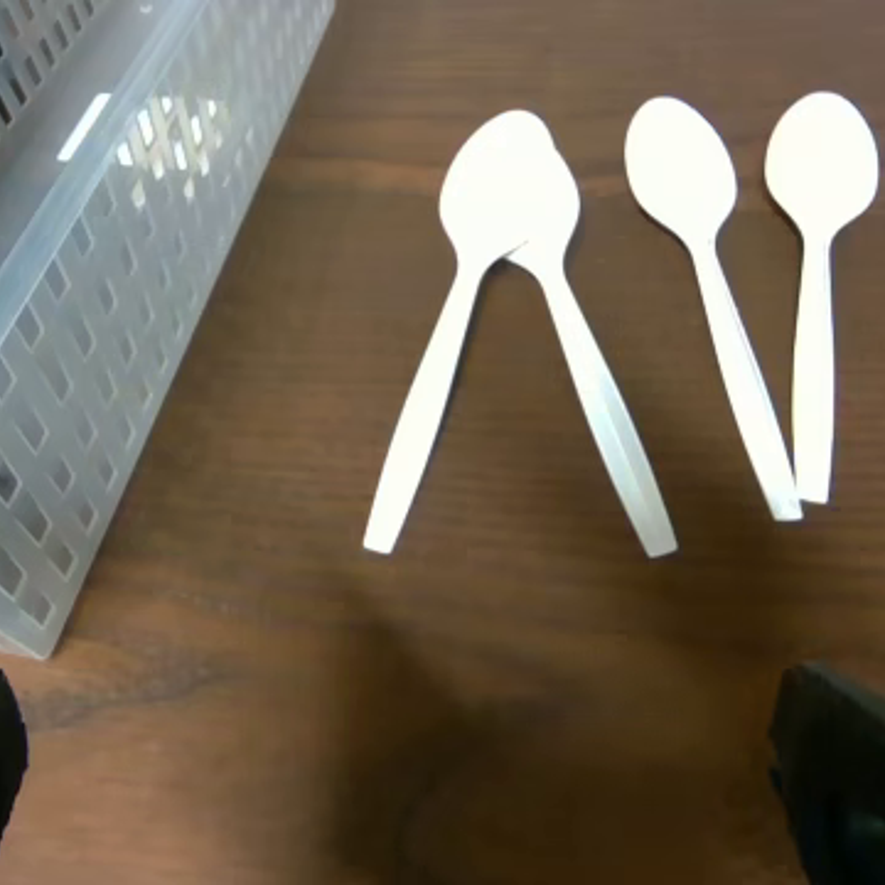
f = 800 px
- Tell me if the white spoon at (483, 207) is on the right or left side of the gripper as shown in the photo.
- Right
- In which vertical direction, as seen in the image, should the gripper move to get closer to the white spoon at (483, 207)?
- Up
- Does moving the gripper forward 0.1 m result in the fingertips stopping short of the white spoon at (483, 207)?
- Yes
